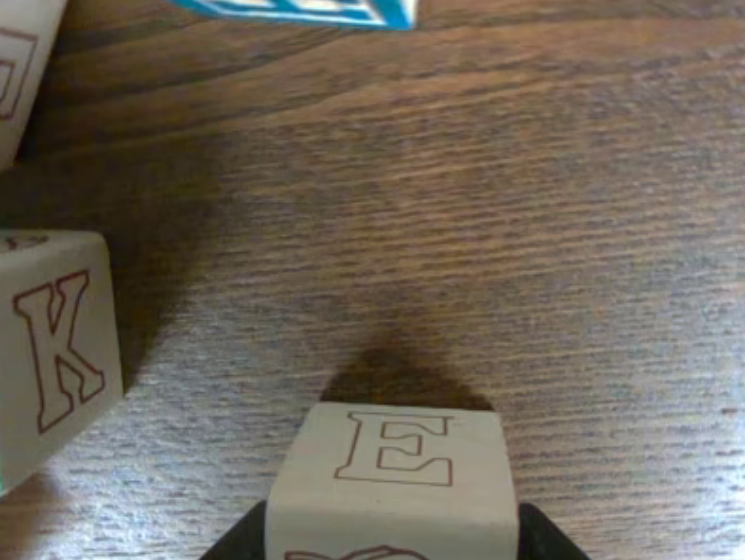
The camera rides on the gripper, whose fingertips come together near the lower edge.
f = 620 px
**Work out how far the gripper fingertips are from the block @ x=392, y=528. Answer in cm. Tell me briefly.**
I estimate 2.1 centimeters.

